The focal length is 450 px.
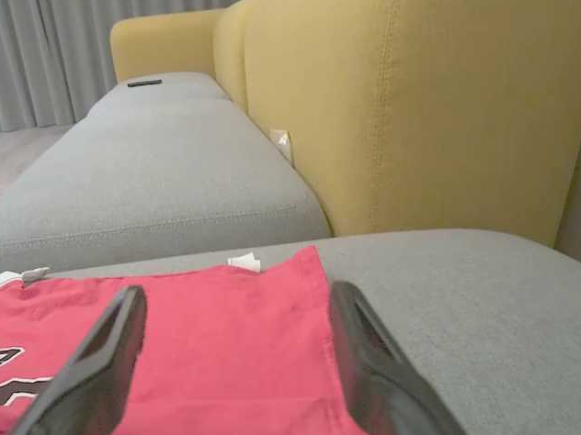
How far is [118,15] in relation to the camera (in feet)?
11.012

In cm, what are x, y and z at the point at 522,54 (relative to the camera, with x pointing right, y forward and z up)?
(26.6, 57.6, 18.7)

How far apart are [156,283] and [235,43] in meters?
1.473

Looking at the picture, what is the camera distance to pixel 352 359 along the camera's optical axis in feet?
0.284

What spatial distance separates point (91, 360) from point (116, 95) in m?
1.917

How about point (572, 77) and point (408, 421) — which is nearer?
point (408, 421)

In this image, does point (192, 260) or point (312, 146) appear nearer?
point (192, 260)

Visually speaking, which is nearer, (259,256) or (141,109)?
(259,256)

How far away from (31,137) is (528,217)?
3281 millimetres

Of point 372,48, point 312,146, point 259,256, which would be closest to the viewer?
point 259,256

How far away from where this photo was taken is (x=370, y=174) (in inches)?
24.41

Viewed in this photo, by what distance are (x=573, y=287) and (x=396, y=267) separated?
13.4cm

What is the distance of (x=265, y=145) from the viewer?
3.086 feet

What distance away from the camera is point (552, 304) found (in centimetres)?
35.4

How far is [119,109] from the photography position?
4.601 feet

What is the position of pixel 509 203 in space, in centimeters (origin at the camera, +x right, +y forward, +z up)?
(29.2, 65.2, 1.7)

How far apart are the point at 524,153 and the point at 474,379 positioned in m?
0.440

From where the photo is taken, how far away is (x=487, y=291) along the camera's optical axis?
0.366m

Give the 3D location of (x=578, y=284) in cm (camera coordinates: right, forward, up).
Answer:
(23.2, 39.0, -5.5)

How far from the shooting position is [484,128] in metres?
0.602

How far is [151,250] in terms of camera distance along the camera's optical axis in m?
0.615

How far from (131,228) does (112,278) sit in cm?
25.8

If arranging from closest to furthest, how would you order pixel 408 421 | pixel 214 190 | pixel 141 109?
pixel 408 421 < pixel 214 190 < pixel 141 109
